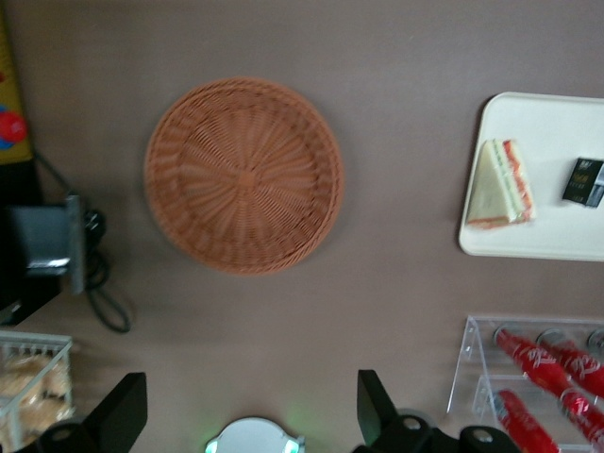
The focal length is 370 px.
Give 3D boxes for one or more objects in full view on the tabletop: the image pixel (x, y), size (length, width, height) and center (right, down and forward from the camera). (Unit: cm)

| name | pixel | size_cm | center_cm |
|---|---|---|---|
| round wicker basket | [243, 176] | [28.6, 28.6, 5.1] | [-8.4, -7.2, 57.4] |

